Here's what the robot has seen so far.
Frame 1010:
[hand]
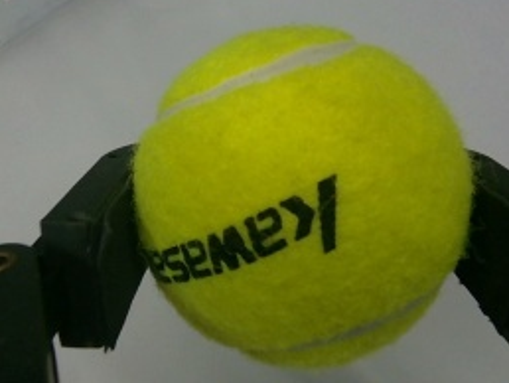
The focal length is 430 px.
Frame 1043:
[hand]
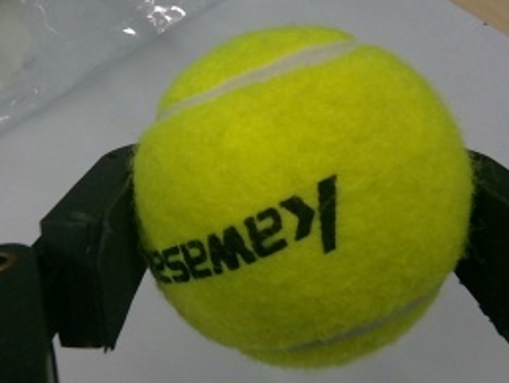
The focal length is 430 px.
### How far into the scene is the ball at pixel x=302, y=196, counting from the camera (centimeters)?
6.3 centimetres

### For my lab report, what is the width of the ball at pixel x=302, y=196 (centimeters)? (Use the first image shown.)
5.6 centimetres

